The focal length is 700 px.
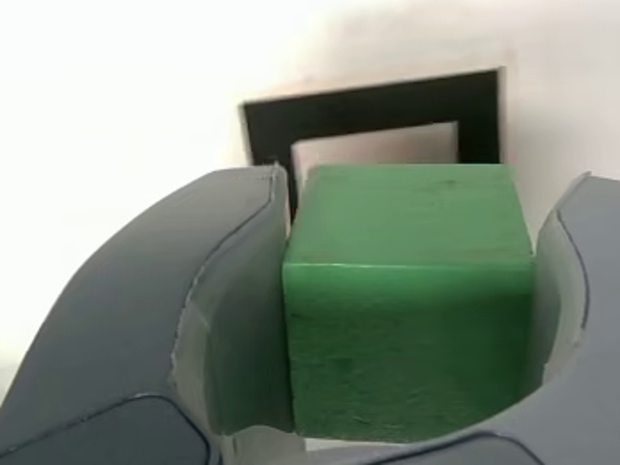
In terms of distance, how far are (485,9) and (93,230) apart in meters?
0.175

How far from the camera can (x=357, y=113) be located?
0.867 feet

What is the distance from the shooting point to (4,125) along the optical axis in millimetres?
267

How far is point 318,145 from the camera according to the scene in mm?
270

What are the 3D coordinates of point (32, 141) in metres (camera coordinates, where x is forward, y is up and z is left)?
(0.269, 0.036, 0.109)

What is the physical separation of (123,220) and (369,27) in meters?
0.124

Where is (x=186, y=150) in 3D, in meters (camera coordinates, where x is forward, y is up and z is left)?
(0.271, 0.032, 0.048)

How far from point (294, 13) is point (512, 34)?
7.8 centimetres

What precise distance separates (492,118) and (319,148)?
0.066 metres

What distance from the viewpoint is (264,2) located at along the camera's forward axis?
24.7cm

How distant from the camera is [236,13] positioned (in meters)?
0.249

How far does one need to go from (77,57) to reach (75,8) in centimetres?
1.8

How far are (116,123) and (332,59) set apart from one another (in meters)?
0.086

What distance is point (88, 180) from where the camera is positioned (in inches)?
10.88

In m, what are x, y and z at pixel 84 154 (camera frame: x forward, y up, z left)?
(0.272, 0.031, 0.089)

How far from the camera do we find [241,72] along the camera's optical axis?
25.8 cm

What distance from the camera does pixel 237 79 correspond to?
25.9cm

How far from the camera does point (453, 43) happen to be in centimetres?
25.3
